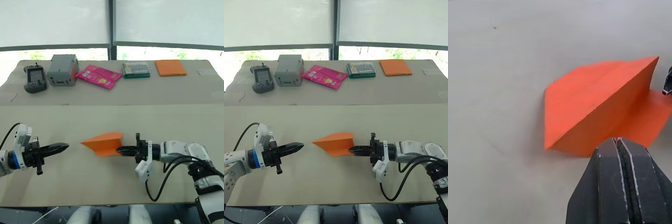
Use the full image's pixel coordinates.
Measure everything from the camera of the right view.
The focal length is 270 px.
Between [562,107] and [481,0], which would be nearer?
[562,107]

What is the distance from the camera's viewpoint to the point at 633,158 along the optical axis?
0.072 meters

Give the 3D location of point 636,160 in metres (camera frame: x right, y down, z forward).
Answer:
(0.021, 0.014, 0.071)

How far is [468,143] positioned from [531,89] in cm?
8.0

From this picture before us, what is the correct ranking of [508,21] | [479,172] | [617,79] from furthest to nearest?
[508,21], [617,79], [479,172]

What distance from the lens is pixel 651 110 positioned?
8.79 inches

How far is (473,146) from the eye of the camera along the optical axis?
0.596 ft

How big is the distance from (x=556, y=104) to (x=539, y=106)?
0.027m

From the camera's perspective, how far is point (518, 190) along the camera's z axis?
0.163 meters

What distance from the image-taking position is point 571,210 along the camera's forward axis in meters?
0.066

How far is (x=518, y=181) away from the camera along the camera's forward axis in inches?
6.61

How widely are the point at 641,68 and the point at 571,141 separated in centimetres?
9.0

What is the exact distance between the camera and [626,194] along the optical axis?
2.44 inches

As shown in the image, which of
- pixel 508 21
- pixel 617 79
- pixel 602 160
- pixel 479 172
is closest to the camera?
pixel 602 160

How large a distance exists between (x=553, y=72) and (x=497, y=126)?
0.093 meters

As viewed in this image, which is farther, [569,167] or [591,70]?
[591,70]

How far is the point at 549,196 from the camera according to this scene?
0.539 ft

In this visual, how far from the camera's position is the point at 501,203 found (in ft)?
0.507

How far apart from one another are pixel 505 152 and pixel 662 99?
0.466 ft

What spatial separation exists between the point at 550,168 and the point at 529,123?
0.045 m

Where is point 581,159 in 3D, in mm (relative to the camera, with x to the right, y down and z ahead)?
(16, 35, 192)

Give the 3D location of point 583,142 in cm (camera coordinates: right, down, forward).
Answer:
(1.7, 2.1, 18.5)
